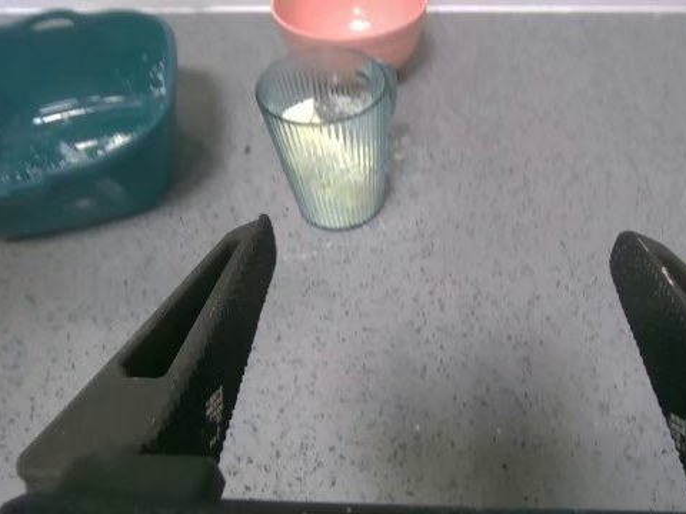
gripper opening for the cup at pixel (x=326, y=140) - 7.7 cm
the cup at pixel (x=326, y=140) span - 12.7 cm
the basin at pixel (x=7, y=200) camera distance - 29.5 cm
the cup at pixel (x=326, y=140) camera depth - 28.9 cm
